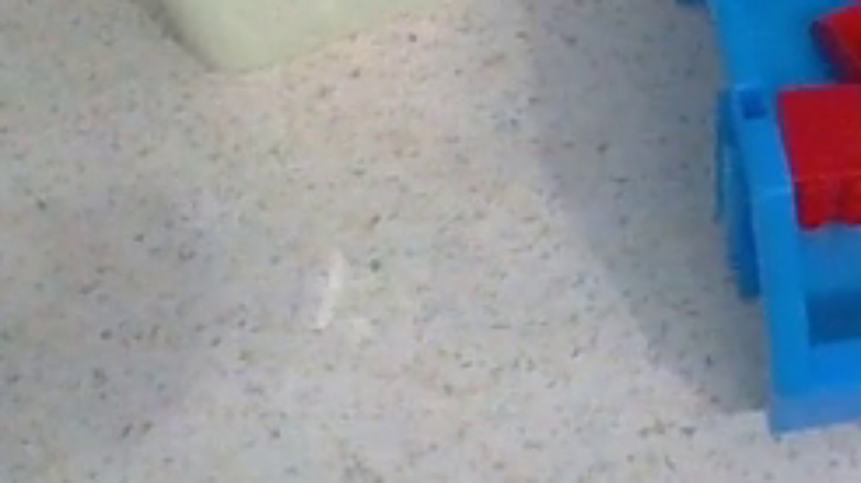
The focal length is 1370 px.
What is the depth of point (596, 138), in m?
0.526
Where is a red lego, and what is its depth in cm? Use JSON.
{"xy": [827, 138], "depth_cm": 47.8}
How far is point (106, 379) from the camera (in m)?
0.478
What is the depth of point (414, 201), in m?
0.513
